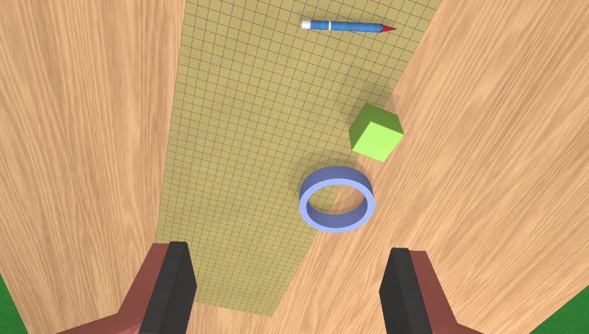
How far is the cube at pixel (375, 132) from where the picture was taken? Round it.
Around 38 centimetres.
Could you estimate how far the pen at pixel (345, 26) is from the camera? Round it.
35 centimetres.
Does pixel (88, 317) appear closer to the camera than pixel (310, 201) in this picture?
Nope
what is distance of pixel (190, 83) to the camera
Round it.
Depth: 39 centimetres.
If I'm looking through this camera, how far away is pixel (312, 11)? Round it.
Depth: 35 centimetres.
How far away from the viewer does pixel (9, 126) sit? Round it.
Roughly 43 centimetres.
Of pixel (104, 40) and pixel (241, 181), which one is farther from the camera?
It would be pixel (241, 181).
